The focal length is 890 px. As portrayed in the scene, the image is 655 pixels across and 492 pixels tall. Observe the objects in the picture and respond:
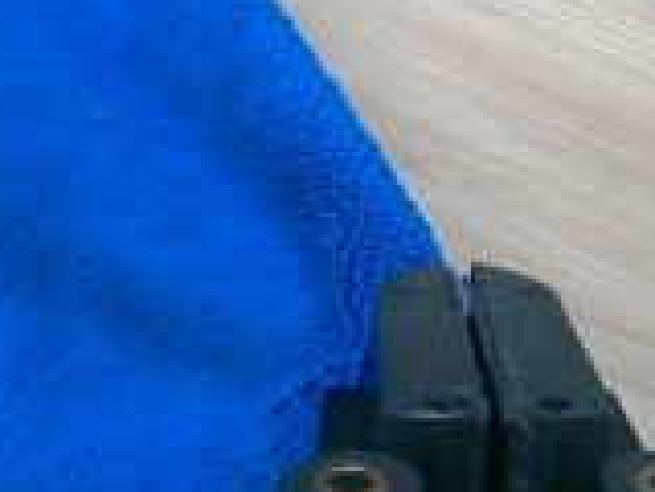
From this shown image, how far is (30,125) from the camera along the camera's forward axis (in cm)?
15.8

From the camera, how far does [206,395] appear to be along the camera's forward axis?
12.2cm

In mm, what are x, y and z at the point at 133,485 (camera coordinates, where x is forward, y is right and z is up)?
(111, -24, -30)

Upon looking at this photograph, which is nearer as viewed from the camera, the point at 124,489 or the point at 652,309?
the point at 124,489

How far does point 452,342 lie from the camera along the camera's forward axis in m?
0.090

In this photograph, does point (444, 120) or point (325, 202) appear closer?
point (325, 202)

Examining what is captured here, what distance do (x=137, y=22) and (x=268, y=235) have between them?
59 millimetres

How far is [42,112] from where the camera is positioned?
0.526 feet

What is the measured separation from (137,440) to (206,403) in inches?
0.41

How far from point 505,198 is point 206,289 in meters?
0.058

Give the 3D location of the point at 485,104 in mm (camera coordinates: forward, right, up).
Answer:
(170, 30, 27)

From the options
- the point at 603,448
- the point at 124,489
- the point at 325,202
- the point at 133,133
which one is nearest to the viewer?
the point at 603,448

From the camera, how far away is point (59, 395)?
0.406ft

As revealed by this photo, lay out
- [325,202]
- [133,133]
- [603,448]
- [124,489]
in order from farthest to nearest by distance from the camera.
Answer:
[133,133], [325,202], [124,489], [603,448]

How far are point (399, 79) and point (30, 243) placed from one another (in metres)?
0.076

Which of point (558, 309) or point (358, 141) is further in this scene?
point (358, 141)

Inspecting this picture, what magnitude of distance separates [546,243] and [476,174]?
0.019 meters

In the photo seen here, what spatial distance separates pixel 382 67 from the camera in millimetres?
177

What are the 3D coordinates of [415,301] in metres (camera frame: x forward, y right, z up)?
(0.098, 0.010, -0.006)

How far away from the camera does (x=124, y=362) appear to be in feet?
0.417

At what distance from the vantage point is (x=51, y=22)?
17.5 cm

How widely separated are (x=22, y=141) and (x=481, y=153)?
0.264ft

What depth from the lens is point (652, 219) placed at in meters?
0.154
